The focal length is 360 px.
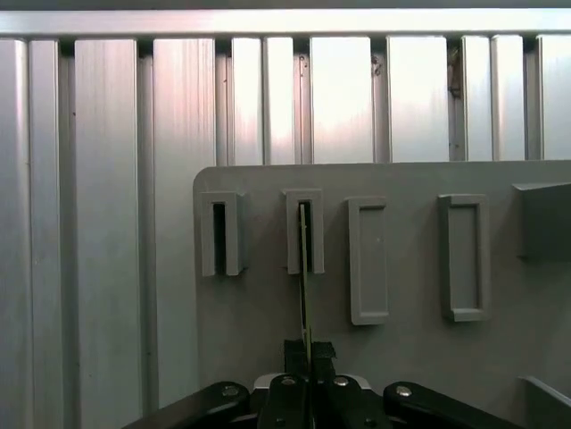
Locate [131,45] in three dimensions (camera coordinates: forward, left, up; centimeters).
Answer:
(17.7, 7.7, 8.8)

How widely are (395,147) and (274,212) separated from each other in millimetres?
71

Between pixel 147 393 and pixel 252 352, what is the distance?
2.33 inches

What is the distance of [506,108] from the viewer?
0.18 metres

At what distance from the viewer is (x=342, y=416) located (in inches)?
3.58

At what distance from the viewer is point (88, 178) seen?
177mm

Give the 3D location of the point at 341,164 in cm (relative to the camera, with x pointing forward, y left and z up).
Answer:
(17.0, -2.8, 2.6)

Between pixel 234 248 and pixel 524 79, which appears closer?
pixel 234 248

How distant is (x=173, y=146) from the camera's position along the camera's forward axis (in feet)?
0.58

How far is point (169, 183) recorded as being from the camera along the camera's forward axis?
0.18 meters

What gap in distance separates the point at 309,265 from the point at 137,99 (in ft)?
0.39

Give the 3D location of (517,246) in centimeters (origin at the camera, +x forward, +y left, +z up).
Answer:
(17.2, -11.4, -1.3)

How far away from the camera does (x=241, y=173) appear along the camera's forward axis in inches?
6.69

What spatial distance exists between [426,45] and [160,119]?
14.1 centimetres

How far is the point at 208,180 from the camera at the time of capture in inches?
6.69

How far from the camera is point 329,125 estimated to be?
179 millimetres

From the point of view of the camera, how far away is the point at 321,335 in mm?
169

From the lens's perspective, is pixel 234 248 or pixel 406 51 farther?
pixel 406 51

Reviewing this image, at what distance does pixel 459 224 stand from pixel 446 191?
18mm

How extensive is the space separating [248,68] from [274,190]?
0.215 feet

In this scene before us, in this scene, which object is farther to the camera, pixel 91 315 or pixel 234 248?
pixel 91 315
